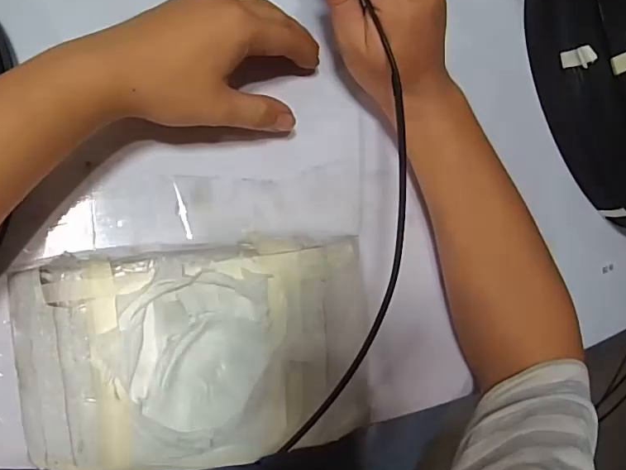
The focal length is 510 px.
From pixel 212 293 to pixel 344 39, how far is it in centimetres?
17.7

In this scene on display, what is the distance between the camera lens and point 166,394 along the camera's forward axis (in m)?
0.282

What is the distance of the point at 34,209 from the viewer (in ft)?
0.954

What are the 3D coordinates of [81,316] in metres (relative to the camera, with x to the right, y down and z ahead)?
(-0.134, 0.050, 0.276)

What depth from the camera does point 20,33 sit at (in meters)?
0.300

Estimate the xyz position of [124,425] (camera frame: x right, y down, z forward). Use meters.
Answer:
(-0.106, 0.117, 0.278)

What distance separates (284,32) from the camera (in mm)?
299

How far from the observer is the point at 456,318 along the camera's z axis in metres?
0.380

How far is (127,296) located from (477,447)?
0.256 m

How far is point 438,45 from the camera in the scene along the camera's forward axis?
33.1 centimetres

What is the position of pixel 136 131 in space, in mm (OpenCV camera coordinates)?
(-117, -70, 322)

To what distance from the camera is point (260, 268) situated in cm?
30.9

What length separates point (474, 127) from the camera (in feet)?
1.138

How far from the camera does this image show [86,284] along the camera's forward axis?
0.278 metres
